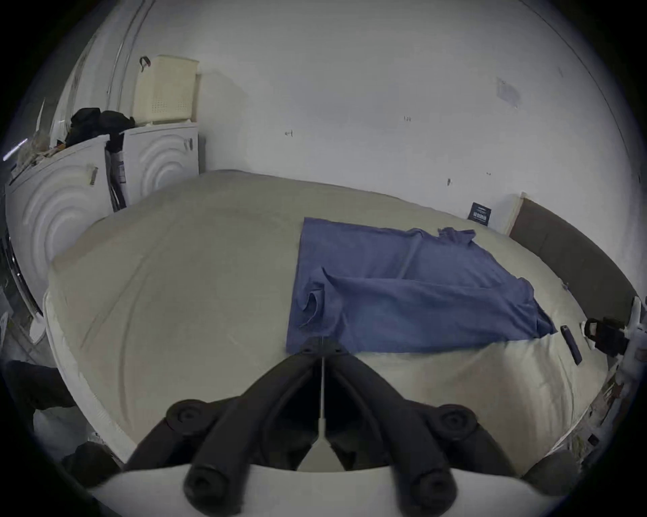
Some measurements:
(1) Find the distance between point (211, 199) and the camera.
[A] 56.1 centimeters
[B] 32.3 centimeters
Solution: A
(2) I want to know how far point (431, 390) is from point (436, 390). I need it in centimetres.
Solution: 0.8 centimeters
(3) What distance separates point (277, 302) from the camera?
[A] 26.0 centimeters
[B] 16.8 centimeters
Solution: A
(4) Let me know the depth of point (431, 390).
[A] 26.6 centimeters
[B] 16.8 centimeters
[C] 42.2 centimeters
[D] 10.6 centimeters
Solution: B
(5) What depth would a depth sensor at the camera report for point (436, 390)?
[A] 16.7 centimeters
[B] 29.4 centimeters
Solution: A
